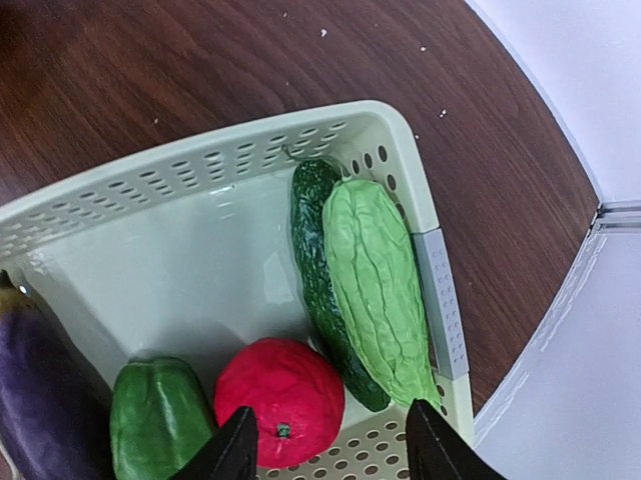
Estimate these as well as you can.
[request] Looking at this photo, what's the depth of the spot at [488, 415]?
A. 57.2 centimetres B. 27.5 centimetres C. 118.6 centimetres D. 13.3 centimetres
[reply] B. 27.5 centimetres
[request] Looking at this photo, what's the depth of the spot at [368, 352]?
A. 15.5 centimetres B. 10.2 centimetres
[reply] A. 15.5 centimetres
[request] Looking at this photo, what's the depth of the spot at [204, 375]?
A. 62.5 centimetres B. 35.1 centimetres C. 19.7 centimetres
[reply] C. 19.7 centimetres
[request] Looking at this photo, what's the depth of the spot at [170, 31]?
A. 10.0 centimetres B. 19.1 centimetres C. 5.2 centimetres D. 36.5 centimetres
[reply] B. 19.1 centimetres
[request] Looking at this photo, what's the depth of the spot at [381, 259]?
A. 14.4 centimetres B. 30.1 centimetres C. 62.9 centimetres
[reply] A. 14.4 centimetres
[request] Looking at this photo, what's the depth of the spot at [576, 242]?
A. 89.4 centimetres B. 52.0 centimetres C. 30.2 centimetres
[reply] C. 30.2 centimetres
